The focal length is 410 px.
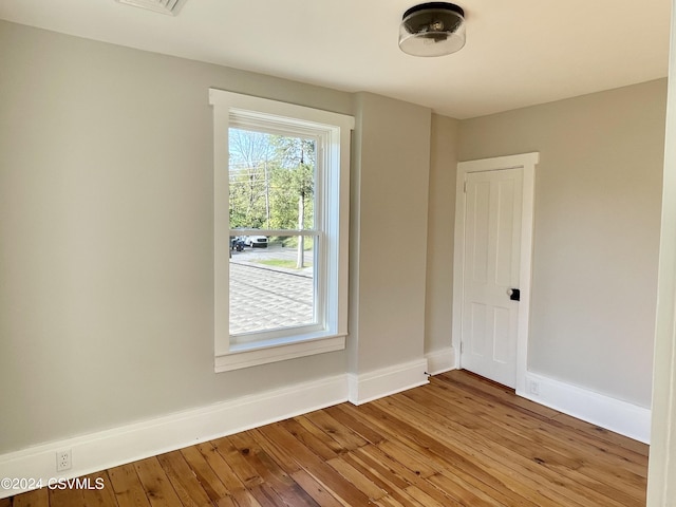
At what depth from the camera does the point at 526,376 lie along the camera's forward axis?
3609 millimetres

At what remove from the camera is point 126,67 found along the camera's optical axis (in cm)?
245

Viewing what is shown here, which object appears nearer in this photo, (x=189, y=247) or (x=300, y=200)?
(x=189, y=247)

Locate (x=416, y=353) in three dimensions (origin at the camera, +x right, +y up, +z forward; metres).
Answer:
(0.72, -0.92, 3.80)

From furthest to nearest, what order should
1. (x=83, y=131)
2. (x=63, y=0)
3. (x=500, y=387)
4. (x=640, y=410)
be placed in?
(x=500, y=387) > (x=640, y=410) > (x=83, y=131) > (x=63, y=0)

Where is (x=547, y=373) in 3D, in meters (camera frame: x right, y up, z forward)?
(1.77, -1.01, 3.49)

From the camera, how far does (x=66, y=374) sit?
2.38 meters

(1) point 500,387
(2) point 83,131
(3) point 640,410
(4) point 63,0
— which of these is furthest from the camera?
(1) point 500,387

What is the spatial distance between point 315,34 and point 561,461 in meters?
2.99

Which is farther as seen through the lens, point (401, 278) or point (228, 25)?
point (401, 278)

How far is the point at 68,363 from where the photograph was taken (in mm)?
2377

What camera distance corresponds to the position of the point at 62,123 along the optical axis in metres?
2.30

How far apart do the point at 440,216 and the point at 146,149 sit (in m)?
2.70

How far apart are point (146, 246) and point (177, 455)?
1.34m

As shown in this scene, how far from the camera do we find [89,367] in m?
2.44

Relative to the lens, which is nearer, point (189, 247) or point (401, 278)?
point (189, 247)

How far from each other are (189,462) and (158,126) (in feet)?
6.84

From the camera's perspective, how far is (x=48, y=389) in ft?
7.64

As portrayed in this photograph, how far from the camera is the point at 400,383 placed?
367 cm

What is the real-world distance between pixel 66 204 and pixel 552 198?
138 inches

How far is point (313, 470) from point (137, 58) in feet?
8.84

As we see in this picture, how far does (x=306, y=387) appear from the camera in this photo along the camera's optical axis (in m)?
3.25

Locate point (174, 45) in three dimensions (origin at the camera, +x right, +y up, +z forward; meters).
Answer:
(-0.96, 1.22, 2.44)
